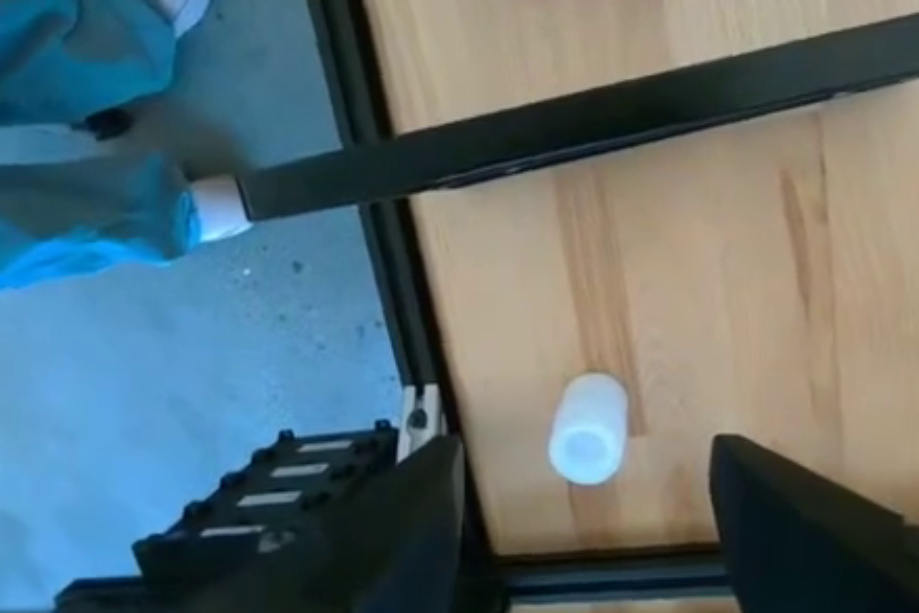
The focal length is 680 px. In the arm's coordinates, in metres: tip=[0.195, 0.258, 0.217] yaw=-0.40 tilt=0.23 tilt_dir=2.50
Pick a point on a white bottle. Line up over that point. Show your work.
White bottle: pixel (589, 429)
Going straight down, the gripper lands at: (658, 249)
Gap right in the image: about -0.022 m
Gap up in the image: about -0.070 m
Image right, in the arm's axes = (cos(yaw), sin(yaw)) = (cos(-0.40), sin(-0.40)) = (0.921, -0.389)
Image up, in the arm's axes = (-sin(yaw), cos(yaw)) = (0.389, 0.921)
Move = gap right * image right + gap up * image up = -0.022 * (0.921, -0.389) + (-0.070) * (0.389, 0.921) = (-0.047, -0.056) m
Goal = tip + move = (0.195, 0.258) + (-0.047, -0.056) = (0.148, 0.202) m
Length of the move = sqrt((-0.047)^2 + (-0.056)^2) = 0.073 m
Lined up before the move (within 0.02 m)? 0.073 >= 0.02, so no
